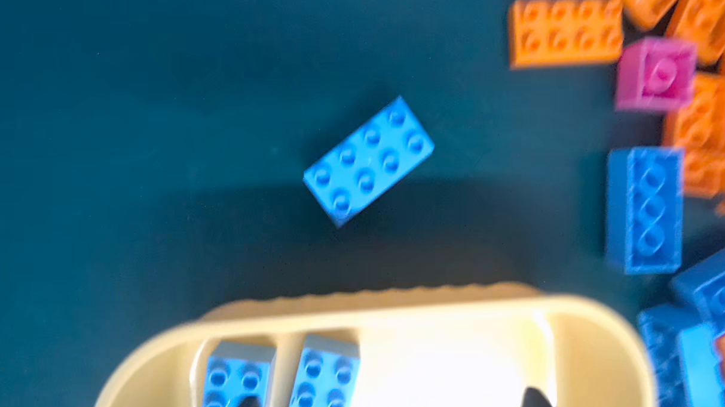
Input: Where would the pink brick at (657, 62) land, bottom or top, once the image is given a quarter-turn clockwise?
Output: Bottom
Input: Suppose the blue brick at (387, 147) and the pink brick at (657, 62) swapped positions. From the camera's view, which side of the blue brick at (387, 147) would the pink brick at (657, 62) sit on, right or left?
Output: Left
